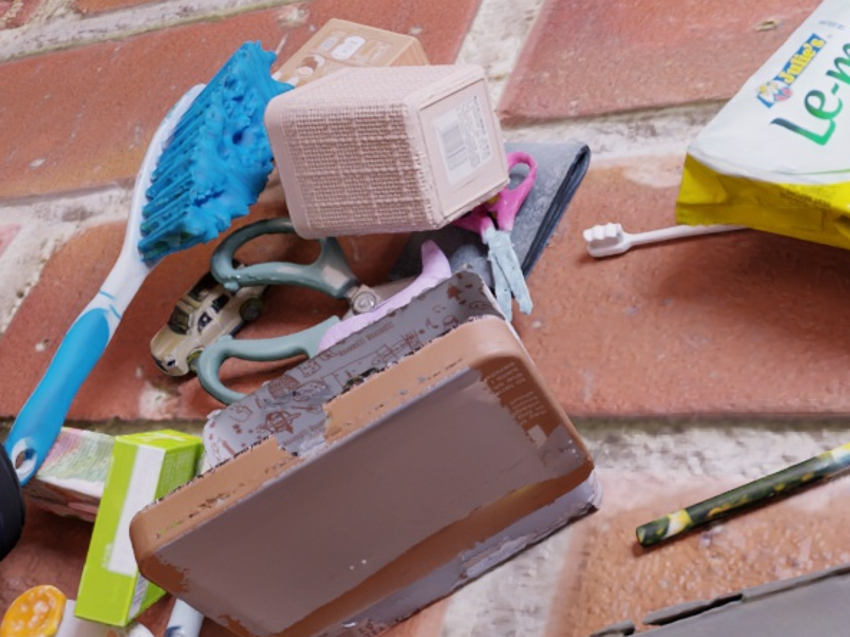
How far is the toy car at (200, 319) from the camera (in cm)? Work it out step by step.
Edge pixels: (161, 371), (265, 287)
Real size across the line of sight ≈ 8.8 cm
Size in the image = √((265 - 161)² + (371 - 287)²) = 134 px
Focal length ≈ 1320 px
Depth = focal length · real size / size in the image = 1320 · 8.8 / 134 = 86.7 cm
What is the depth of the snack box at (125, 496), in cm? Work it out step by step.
Edge pixels: (162, 429), (114, 626)
Real size across the line of sight ≈ 10.3 cm
Size in the image = √((162 - 114)² + (626 - 429)²) = 203 px
Depth = focal length · real size / size in the image = 1320 · 10.3 / 203 = 67.0 cm
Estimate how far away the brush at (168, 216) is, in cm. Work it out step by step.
Edge pixels: (275, 53), (16, 482)
Real size across the line of sight ≈ 31.0 cm
Size in the image = √((275 - 16)² + (482 - 53)²) = 501 px
Depth = focal length · real size / size in the image = 1320 · 31.0 / 501 = 81.7 cm
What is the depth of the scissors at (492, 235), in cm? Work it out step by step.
Edge pixels: (512, 151), (506, 321)
Real size across the line of sight ≈ 10.1 cm
Size in the image = √((512 - 506)² + (321 - 151)²) = 170 px
Depth = focal length · real size / size in the image = 1320 · 10.1 / 170 = 78.4 cm
